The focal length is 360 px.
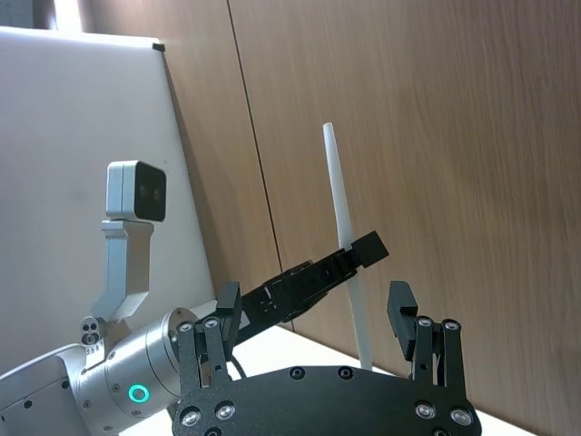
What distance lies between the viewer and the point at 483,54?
30.3 cm

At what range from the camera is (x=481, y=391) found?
0.39 metres

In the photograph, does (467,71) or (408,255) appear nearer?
(467,71)

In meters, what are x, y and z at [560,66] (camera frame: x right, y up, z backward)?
(0.200, 0.113, -0.263)

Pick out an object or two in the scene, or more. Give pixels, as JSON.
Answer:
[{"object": "straw", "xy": [342, 219]}]

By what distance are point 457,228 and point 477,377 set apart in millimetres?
169

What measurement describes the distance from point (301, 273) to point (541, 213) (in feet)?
0.72

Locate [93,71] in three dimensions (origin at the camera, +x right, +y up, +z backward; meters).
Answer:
(-0.437, 0.324, -0.780)

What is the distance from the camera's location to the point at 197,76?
74.6 cm

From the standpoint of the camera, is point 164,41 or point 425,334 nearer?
point 425,334

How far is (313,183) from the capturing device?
0.53 meters

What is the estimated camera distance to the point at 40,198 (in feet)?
2.39

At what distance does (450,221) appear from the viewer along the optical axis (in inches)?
14.44

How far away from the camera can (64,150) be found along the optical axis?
0.75 metres

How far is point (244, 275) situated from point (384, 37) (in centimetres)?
56.4

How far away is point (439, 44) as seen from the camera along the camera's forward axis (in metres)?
0.33

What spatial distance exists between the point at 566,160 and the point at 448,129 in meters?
0.10

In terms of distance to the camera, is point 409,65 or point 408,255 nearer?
point 409,65
